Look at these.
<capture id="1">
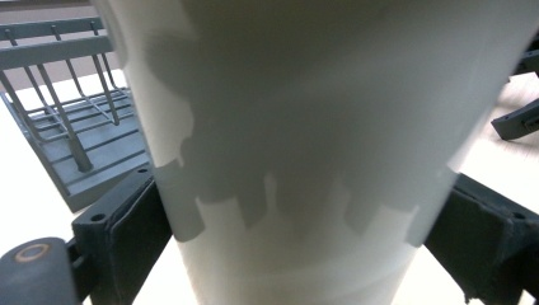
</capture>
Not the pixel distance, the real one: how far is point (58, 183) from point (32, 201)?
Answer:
~3.9 cm
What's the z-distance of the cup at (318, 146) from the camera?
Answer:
~4.6 cm
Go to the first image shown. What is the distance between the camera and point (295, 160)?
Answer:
~4.7 cm
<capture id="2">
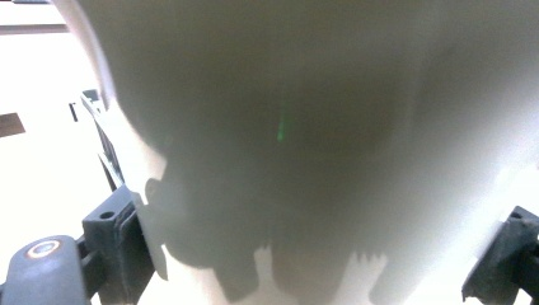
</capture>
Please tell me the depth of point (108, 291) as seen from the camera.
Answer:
~6.7 cm
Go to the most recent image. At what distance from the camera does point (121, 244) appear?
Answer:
~6.4 cm
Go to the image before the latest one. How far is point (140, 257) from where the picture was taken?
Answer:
~7.0 cm
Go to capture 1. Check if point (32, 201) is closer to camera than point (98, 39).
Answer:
Nope
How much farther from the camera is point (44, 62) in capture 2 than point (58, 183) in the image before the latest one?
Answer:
114.2 cm
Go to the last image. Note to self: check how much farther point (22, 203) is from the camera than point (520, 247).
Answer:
~18.2 cm
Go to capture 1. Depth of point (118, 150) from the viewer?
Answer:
~20.6 cm
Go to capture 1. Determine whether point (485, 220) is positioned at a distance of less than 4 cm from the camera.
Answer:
Nope
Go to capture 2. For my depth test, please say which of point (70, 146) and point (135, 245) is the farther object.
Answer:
Point (70, 146)
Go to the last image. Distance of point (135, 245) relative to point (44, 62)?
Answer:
~168.6 cm
